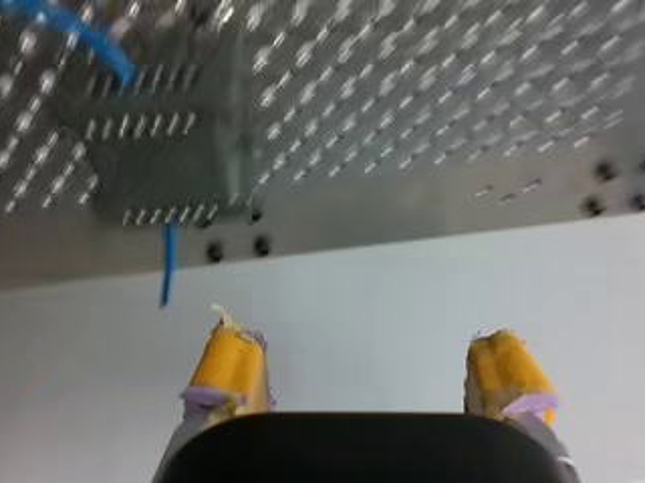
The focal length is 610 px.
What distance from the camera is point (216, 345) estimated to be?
12.5 cm

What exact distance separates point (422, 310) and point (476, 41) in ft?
0.713

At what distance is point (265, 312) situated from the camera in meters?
0.437

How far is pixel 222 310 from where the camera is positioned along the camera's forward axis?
41.8cm

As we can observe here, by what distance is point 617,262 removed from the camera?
0.421 m

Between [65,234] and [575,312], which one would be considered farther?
[575,312]

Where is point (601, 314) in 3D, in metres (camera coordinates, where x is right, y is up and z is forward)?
(0.221, -0.058, 0.468)

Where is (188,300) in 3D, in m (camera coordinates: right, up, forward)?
(-0.091, -0.041, 0.420)

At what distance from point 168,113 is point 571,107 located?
0.778ft

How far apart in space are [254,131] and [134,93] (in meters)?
0.162

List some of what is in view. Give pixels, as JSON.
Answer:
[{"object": "blue cable", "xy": [170, 266]}, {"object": "dark rectangular plate", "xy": [156, 168]}]

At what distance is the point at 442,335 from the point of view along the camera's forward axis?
474 millimetres

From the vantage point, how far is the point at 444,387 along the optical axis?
53.2 centimetres

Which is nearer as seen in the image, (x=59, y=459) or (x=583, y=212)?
(x=583, y=212)

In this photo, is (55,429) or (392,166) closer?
(392,166)

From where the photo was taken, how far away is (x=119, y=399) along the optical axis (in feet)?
1.676

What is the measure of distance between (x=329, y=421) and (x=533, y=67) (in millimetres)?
266

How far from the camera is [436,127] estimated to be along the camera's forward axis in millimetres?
325
